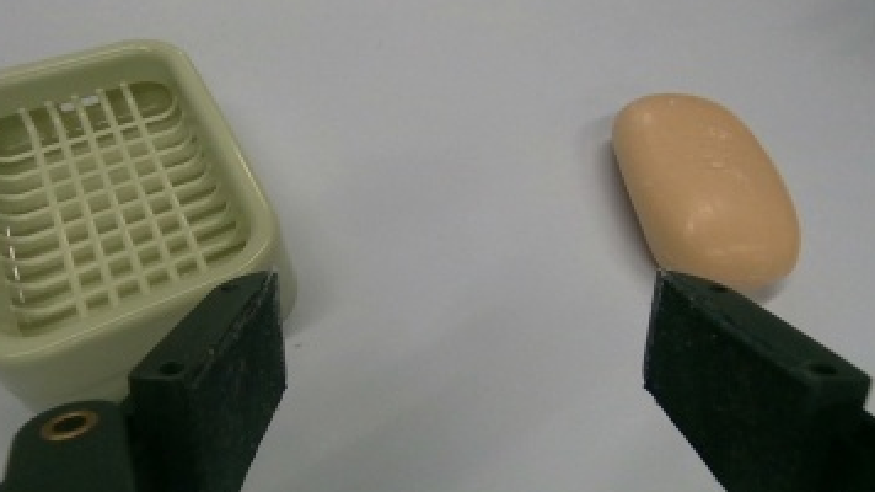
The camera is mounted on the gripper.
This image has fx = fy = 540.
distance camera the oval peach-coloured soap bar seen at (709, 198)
approximately 18.2 centimetres
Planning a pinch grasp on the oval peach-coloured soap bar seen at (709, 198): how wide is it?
approximately 5.4 centimetres
